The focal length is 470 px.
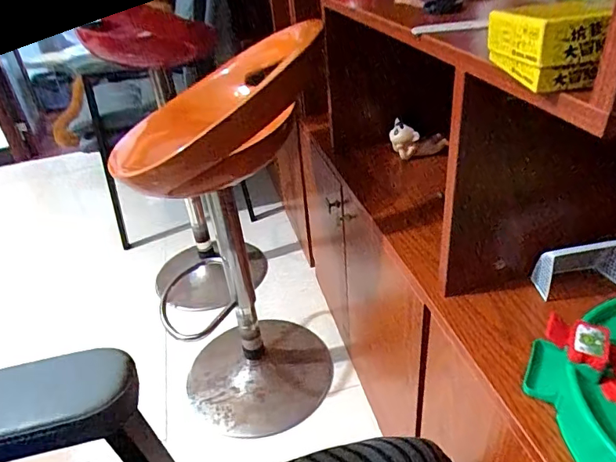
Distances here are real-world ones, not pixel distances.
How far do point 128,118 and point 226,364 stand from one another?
79.2cm

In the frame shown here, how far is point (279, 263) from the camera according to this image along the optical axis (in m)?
1.60

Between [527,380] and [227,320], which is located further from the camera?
[227,320]

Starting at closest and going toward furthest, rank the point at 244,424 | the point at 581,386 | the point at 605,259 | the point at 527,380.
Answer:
1. the point at 581,386
2. the point at 527,380
3. the point at 605,259
4. the point at 244,424

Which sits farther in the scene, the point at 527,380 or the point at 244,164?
the point at 244,164

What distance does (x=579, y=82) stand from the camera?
0.34m

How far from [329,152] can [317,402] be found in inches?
23.75

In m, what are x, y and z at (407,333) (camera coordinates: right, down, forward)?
(0.255, 0.263, 1.197)

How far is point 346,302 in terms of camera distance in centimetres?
131.6

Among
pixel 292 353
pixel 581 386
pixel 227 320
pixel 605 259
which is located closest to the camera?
pixel 581 386

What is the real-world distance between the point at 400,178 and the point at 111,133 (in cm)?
98.9

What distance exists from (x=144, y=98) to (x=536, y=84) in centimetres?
171.9

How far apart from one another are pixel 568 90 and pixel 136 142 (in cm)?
85.9

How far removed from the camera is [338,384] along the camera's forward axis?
1.17m

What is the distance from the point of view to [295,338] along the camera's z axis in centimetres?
131.5

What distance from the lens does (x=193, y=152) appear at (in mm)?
670

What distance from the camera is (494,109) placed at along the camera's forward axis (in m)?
0.51

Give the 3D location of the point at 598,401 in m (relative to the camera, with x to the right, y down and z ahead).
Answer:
(0.278, 0.163, 0.450)

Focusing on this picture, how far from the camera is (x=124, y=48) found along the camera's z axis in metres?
1.15

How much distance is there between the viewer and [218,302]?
1.46 metres

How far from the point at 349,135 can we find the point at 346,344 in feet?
1.88

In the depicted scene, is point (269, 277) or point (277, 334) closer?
point (277, 334)

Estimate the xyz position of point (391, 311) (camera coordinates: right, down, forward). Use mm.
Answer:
(218, 210, 1229)
